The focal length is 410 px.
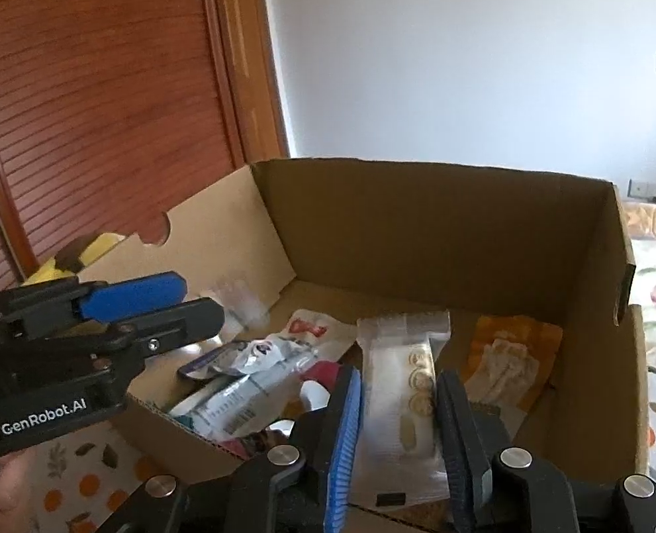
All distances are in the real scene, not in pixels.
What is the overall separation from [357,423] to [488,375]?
0.540ft

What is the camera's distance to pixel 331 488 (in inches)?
2.84

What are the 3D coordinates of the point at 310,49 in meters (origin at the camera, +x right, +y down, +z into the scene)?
(-0.127, -1.122, 1.916)

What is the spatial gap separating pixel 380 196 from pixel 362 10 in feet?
5.925

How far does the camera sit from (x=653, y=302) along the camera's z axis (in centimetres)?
60.7

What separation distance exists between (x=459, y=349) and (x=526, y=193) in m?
0.123

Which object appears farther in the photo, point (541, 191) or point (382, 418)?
point (541, 191)

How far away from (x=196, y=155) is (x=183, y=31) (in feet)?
1.120

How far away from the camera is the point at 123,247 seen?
0.870ft

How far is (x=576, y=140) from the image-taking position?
59.20 inches

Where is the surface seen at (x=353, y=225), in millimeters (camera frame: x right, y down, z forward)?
(21, -34, 334)

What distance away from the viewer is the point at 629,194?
4.846 ft

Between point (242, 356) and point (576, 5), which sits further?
point (576, 5)

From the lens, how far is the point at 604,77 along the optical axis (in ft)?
4.243

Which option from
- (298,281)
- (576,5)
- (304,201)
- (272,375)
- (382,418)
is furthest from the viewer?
(576,5)

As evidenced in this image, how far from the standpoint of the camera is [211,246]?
12.85 inches

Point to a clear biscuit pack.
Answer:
(409, 396)

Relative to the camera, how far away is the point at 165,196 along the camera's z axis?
96.1 centimetres
